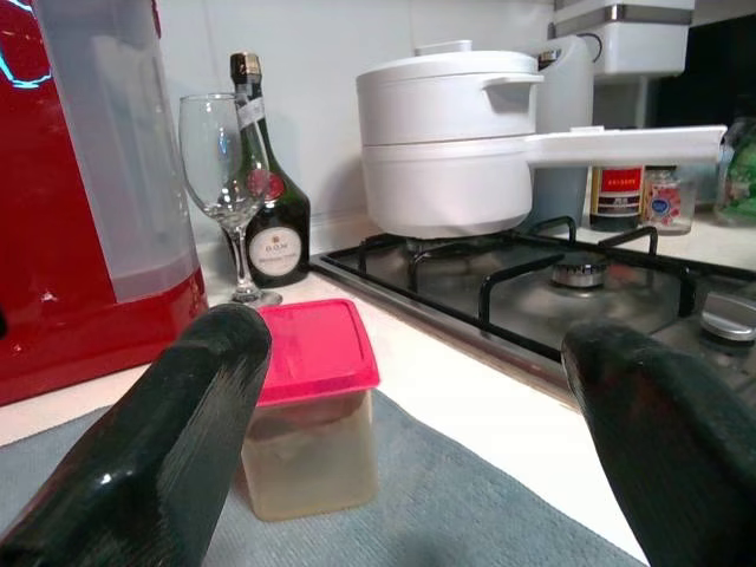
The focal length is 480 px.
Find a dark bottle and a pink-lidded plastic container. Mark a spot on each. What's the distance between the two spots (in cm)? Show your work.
Dark bottle: pixel (277, 245), depth ≈ 51.8 cm
Pink-lidded plastic container: pixel (308, 461), depth ≈ 19.4 cm
Difference in the image plane ≈ 14.1 cm
Depth difference = 51.8 − 19.4 = 32.4 cm
Total distance = √(difference in the image plane² + depth difference²) = √(14.1² + 32.4²) = 35.3 cm
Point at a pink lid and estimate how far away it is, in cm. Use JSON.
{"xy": [321, 357], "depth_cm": 20.2}
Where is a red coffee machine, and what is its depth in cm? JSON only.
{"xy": [100, 278], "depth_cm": 34.4}
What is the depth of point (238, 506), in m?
0.207
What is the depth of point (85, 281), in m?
0.339
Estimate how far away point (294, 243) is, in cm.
53.2
